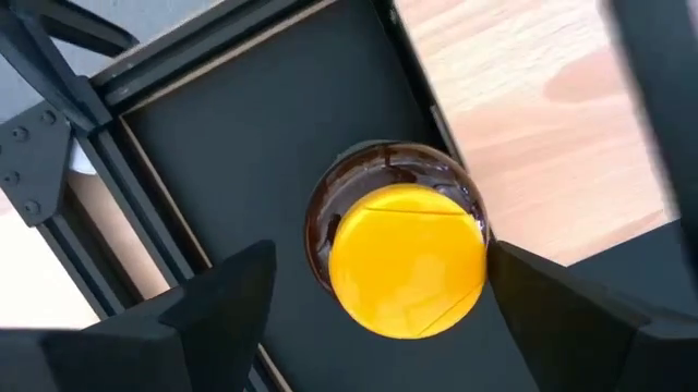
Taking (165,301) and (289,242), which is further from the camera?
(289,242)

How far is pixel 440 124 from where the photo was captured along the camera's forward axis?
18.9 centimetres

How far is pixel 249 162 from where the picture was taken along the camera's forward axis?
0.228 meters

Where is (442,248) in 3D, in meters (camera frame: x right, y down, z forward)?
(0.027, 0.015, 0.106)

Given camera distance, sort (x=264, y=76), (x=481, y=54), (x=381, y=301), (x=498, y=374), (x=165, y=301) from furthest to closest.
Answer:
(x=498, y=374), (x=264, y=76), (x=481, y=54), (x=381, y=301), (x=165, y=301)

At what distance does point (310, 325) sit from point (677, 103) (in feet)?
0.812

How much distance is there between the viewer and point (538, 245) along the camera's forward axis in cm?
18.8

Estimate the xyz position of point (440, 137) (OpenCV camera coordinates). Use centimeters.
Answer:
(5.5, -3.8, 22.0)

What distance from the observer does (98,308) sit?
22.9 centimetres

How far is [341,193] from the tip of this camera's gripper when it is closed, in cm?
2.8

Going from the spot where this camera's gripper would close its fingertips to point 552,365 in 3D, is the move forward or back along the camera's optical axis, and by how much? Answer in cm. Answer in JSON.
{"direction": "back", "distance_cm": 3.0}

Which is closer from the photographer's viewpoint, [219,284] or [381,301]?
[219,284]

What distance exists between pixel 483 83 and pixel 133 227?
8.67 inches

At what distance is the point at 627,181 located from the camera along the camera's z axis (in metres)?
0.182

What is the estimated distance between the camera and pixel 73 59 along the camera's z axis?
220mm

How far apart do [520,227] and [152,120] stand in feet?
0.755

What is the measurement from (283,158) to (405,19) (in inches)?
4.29

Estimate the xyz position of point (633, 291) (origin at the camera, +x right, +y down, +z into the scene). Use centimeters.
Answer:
(19.5, 6.4, 24.2)

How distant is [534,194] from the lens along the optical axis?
7.20 inches

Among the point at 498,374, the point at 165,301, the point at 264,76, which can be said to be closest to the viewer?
the point at 165,301

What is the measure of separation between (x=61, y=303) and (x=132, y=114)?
0.449 feet

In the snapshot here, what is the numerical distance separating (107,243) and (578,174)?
29.3 centimetres

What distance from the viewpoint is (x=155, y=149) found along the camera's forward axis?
228 millimetres

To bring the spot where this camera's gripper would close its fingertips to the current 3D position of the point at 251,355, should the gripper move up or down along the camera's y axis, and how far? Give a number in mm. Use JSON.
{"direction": "down", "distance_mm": 21}

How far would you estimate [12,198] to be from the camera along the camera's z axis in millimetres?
215

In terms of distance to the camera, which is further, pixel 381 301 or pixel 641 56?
pixel 641 56

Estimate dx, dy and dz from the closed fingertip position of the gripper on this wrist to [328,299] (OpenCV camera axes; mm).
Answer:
(-26, 51, 134)
